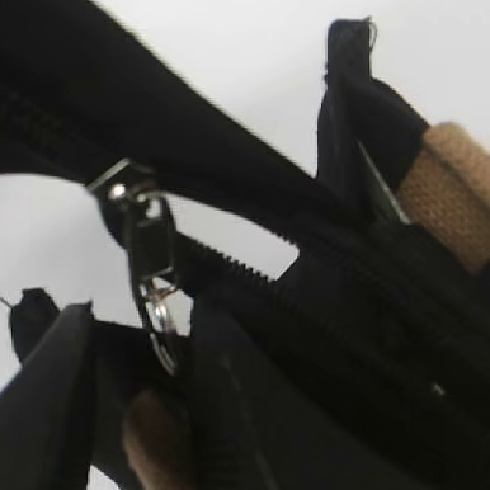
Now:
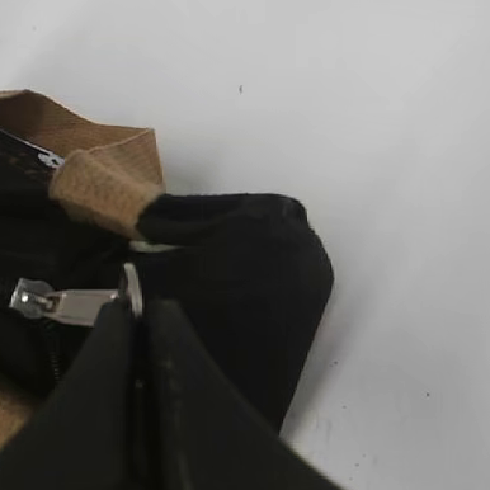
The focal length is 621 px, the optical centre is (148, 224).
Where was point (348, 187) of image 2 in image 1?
out of view
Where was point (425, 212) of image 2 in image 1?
out of view
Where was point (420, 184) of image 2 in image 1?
out of view
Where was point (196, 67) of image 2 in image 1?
out of view
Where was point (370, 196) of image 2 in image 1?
out of view
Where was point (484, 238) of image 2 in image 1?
out of view
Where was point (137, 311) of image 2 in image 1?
on the gripper
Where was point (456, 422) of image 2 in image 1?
out of view
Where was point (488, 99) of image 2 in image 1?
out of view
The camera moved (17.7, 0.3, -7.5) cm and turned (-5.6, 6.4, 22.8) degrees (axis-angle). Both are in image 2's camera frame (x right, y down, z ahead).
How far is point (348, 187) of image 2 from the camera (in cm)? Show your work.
Same point in image 1: out of view, so can't triangulate
Estimated depth ≈ 31.8 cm
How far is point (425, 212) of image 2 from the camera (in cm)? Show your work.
Same point in image 1: out of view, so can't triangulate
Estimated depth ≈ 30.6 cm
